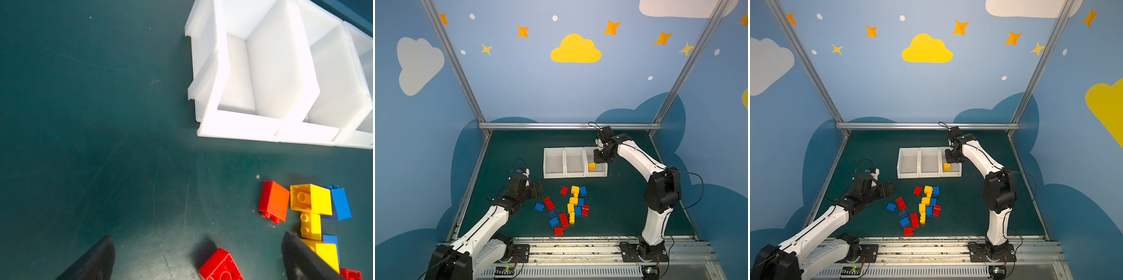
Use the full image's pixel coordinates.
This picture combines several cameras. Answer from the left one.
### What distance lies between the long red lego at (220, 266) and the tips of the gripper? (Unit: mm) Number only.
102

